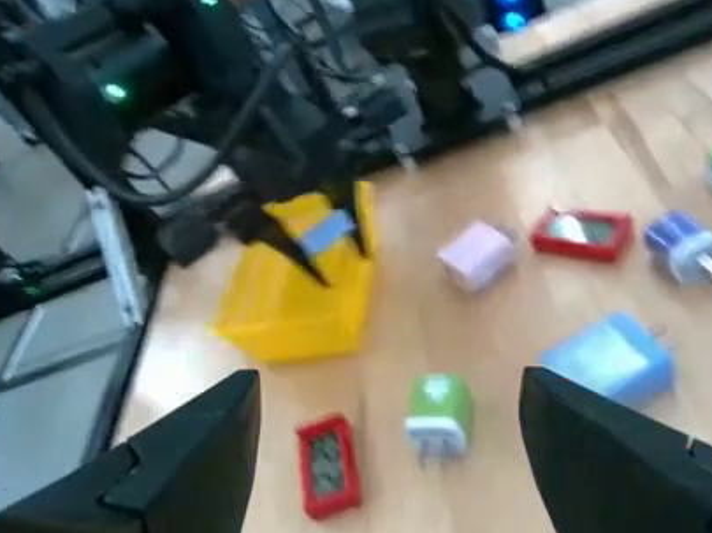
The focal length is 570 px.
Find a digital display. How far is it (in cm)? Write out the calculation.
Pixel: (573, 229)
Endpoints: (549, 225), (614, 235)
Size in pixels = √((614 − 549)² + (235 − 225)²) = 66 px
Actual size ≈ 4.5 cm
Distance = focal length × actual size ÷ size in pixels = 570 × 4.5 ÷ 66 = 38.9 cm
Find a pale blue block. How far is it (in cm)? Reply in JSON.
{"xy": [612, 359], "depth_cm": 31.3}
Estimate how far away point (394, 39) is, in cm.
49.5
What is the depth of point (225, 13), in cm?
32.5
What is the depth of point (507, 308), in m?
0.405
